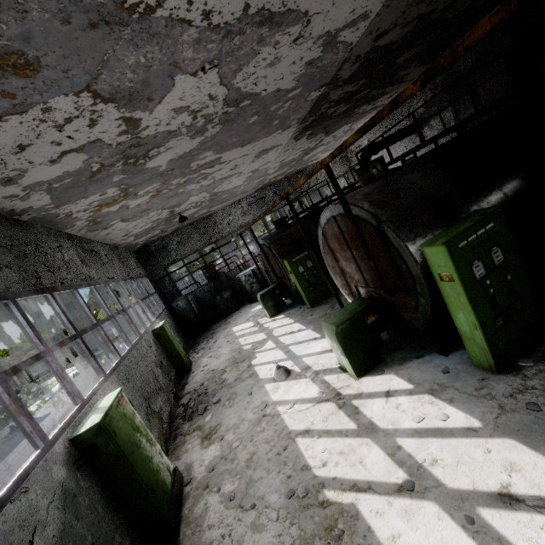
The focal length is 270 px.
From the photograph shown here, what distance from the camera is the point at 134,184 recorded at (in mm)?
7961

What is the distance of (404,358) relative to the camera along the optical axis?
604 cm

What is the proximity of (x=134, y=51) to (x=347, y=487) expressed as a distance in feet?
22.8

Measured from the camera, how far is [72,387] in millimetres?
5109

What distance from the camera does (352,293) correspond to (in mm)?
7602

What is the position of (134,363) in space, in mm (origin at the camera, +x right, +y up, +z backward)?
(-4178, -2738, -8227)

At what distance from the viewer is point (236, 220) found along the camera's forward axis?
20188mm

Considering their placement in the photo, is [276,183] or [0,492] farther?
[276,183]

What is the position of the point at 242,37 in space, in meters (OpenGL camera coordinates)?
(-0.50, 3.93, -4.55)

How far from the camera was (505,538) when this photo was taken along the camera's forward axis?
2787mm

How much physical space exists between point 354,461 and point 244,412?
3530mm

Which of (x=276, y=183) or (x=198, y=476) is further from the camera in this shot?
(x=276, y=183)

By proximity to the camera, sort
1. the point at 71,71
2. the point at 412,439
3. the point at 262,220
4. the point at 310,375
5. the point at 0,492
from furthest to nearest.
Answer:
the point at 262,220
the point at 310,375
the point at 412,439
the point at 71,71
the point at 0,492

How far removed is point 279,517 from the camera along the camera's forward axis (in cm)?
414

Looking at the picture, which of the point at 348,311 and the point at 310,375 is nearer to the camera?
the point at 348,311

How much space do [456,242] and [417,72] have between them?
12.0 metres

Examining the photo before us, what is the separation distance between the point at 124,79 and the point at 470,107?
51.9 feet

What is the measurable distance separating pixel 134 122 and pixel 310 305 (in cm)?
914

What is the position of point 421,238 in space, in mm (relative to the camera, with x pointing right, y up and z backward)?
(2719, 612, -4957)

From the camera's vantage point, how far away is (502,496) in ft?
10.2

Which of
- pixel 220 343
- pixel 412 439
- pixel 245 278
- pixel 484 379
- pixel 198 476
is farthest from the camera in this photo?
pixel 245 278

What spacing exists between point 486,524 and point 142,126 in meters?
7.94

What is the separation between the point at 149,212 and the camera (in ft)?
37.6
